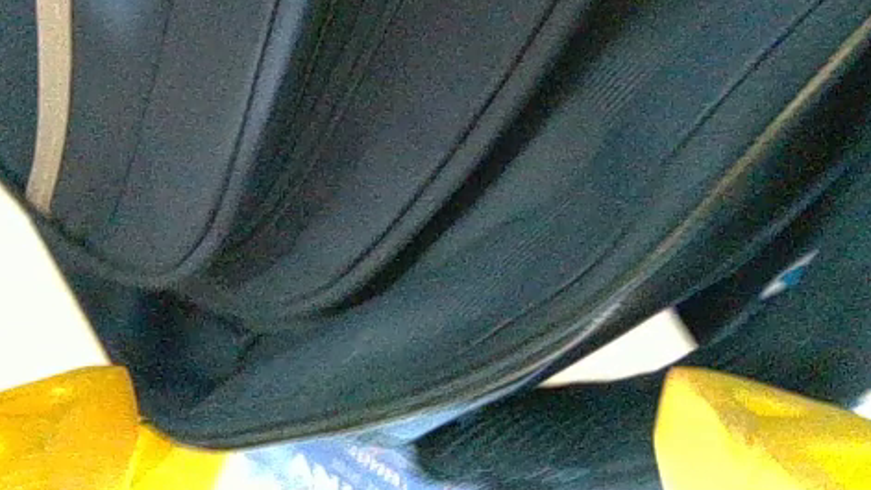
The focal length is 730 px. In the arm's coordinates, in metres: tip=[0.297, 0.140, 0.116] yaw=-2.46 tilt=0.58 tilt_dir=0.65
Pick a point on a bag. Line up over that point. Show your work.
Bag: pixel (402, 47)
Spot straight below the gripper: (475, 317)
Offset right in the picture ≈ -0.021 m
Offset up in the picture ≈ 0.035 m
Picture right, in the arm's axes = (cos(yaw), sin(yaw)) = (cos(-2.46), sin(-2.46)) = (-0.777, -0.630)
Picture up, in the arm's axes = (-sin(yaw), cos(yaw)) = (0.630, -0.777)
Move = offset right × picture right + offset up × picture up = -0.021 × (-0.777, -0.630) + 0.035 × (0.630, -0.777) = (0.038, -0.014) m
Goal = tip + move = (0.297, 0.140) + (0.038, -0.014) = (0.335, 0.126) m
Length of the move = √(0.038² + (-0.014)²) = 0.040 m
Lined up before the move (within 0.02 m)? 0.040 ≥ 0.02, so no
